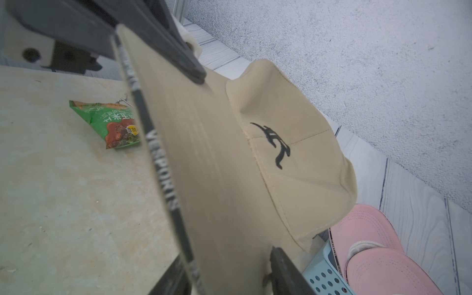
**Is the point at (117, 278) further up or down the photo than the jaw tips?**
In the photo, the point at (117, 278) appears further down.

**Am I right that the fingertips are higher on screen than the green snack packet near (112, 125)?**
No.

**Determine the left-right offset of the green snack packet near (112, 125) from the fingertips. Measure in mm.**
It's 241 millimeters to the left.

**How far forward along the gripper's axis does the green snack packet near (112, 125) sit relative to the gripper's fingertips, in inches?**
That'd be 10.0 inches.

